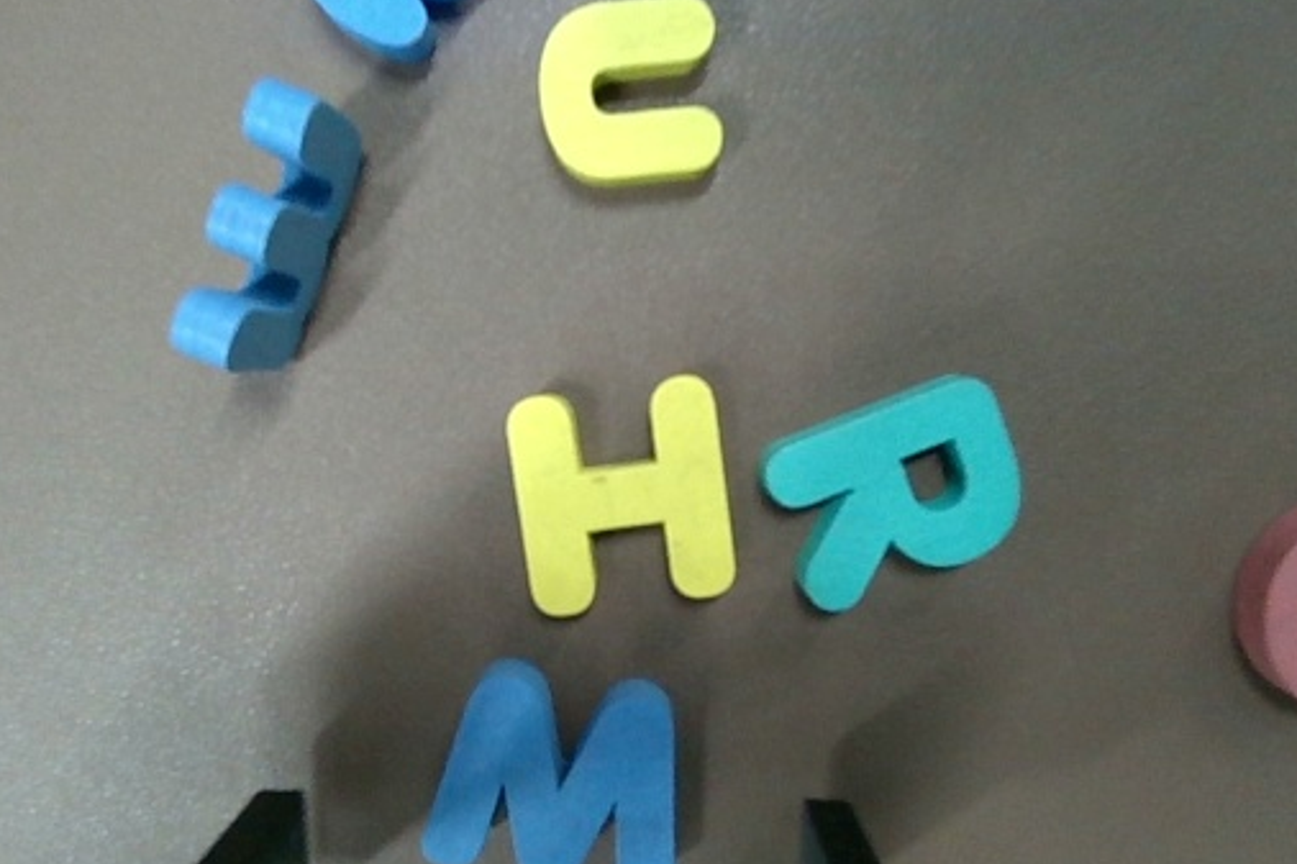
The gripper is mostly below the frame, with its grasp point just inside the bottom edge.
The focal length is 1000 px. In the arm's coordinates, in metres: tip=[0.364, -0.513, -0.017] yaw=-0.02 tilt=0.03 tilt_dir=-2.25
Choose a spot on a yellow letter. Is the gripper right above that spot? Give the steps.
Yellow letter: pixel (570, 501)
Going straight down, the gripper lands at: (553, 860)
Offset right in the picture ≈ 0.006 m
Offset up in the picture ≈ 0.062 m
Picture right, in the arm's axes = (cos(yaw), sin(yaw)) = (cos(-0.02), sin(-0.02)) = (1.000, -0.020)
Picture up, in the arm's axes = (-sin(yaw), cos(yaw)) = (0.020, 1.000)
Move = offset right × picture right + offset up × picture up = 0.006 × (1.000, -0.020) + 0.062 × (0.020, 1.000) = (0.007, 0.062) m
New position = tip + move = (0.364, -0.513) + (0.007, 0.062) = (0.371, -0.451) m
Length of the move = √(0.007² + 0.062²) = 0.062 m
Lined up (within 0.02 m)? 0.062 ≥ 0.02, so no
